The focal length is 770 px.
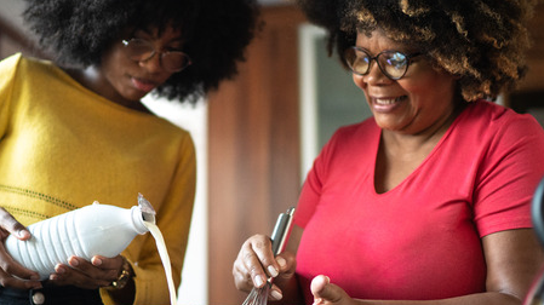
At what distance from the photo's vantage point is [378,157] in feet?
4.90

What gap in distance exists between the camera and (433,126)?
57.7 inches

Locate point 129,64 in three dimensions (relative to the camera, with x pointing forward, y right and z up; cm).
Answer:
(162, -30, 19)

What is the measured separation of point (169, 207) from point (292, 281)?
0.37m

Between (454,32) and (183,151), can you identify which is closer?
(454,32)

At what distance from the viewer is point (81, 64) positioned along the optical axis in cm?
174

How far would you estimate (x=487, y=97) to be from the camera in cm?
145

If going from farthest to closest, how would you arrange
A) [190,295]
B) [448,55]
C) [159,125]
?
1. [190,295]
2. [159,125]
3. [448,55]

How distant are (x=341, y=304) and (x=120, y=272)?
50cm

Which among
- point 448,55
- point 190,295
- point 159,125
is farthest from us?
point 190,295

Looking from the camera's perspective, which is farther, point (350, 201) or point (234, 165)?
point (234, 165)

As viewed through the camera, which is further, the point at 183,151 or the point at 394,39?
the point at 183,151

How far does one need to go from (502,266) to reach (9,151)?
2.99 feet

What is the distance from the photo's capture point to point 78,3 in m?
1.71

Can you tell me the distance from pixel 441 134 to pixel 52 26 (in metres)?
0.91

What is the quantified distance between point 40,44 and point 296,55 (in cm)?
238

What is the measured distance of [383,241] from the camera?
4.36 feet

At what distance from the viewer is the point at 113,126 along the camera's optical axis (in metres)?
1.57

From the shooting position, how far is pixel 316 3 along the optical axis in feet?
5.31

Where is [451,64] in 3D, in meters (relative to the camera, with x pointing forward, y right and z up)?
(1.37, 0.31, 0.15)

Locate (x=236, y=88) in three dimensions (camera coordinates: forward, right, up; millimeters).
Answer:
(4073, -187, 336)

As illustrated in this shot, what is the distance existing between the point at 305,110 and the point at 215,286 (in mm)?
1018

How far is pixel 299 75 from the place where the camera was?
4066 millimetres
